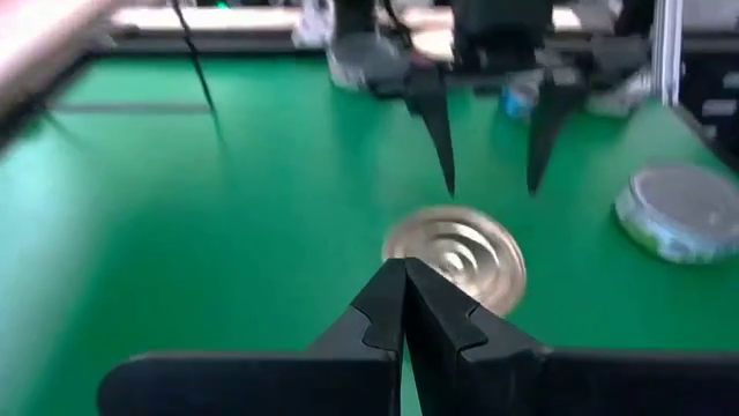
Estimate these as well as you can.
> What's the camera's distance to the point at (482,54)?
24.2 cm
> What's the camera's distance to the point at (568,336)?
24.4 cm
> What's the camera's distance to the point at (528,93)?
38.5 cm
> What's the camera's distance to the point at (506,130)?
40.3 cm
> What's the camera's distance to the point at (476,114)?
42.3 cm
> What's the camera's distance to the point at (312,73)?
48.8 cm
